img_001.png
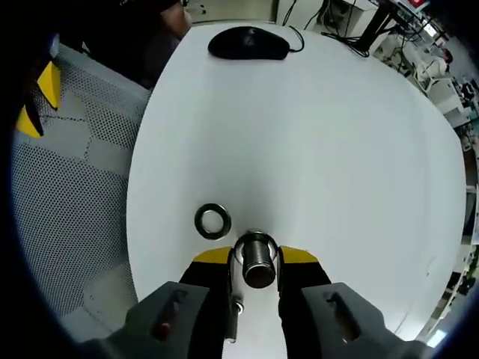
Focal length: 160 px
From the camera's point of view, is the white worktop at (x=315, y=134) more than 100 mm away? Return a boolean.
true
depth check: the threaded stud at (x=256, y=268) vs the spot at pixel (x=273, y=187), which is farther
It's the spot at pixel (x=273, y=187).
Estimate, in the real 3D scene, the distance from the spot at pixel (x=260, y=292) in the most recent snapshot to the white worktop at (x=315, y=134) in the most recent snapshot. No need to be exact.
The distance is about 181 mm.
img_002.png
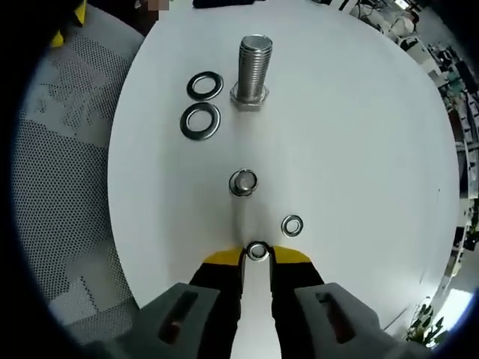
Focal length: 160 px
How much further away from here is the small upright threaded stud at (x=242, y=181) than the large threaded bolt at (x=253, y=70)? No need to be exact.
By about 45 mm.
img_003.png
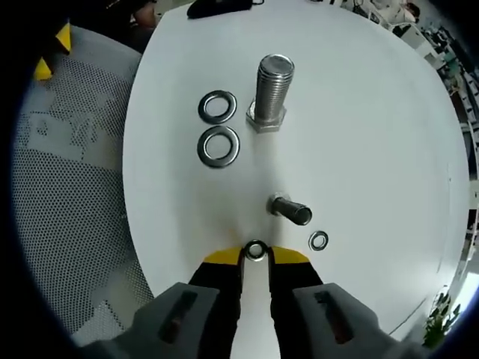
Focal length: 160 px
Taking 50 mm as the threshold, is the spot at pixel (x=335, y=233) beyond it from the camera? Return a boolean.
true
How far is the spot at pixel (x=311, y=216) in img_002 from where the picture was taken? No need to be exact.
129 mm, roughly.
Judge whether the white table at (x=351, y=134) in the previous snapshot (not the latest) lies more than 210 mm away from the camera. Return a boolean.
false
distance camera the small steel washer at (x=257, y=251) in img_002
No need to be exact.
Its depth is about 124 mm.
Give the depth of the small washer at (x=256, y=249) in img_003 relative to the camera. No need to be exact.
Roughly 124 mm.
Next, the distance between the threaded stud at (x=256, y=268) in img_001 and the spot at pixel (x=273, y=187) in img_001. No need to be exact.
85 mm
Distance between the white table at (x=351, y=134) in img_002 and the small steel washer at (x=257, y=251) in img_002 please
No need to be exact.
Straight line: 149 mm.
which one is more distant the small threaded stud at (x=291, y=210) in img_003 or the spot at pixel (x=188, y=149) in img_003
The spot at pixel (x=188, y=149) in img_003 is farther.
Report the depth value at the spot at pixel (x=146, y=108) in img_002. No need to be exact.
Around 124 mm.
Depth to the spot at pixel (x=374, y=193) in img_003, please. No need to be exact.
It's about 127 mm away.
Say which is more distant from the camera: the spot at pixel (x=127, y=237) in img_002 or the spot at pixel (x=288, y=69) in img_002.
Probably the spot at pixel (x=288, y=69) in img_002.
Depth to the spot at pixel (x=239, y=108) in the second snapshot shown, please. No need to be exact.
The depth is 127 mm.
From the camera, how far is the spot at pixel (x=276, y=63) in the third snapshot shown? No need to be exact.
64 mm or so.
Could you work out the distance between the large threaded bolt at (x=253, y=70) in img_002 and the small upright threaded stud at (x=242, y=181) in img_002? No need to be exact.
Straight line: 83 mm.
